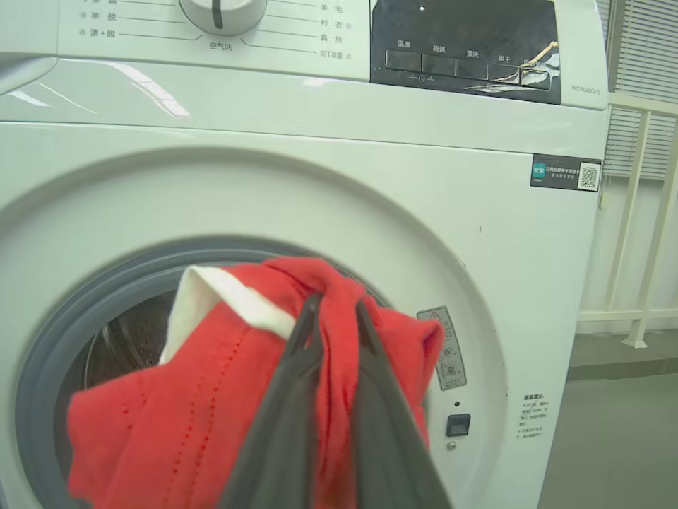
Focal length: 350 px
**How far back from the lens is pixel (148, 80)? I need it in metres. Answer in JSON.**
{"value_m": 0.216}

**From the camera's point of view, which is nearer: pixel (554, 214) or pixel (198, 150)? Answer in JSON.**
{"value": "pixel (198, 150)"}

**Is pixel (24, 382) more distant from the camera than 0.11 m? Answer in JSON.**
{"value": true}

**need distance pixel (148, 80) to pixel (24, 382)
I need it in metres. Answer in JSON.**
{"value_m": 0.235}

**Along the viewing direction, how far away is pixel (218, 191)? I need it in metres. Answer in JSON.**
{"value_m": 0.242}

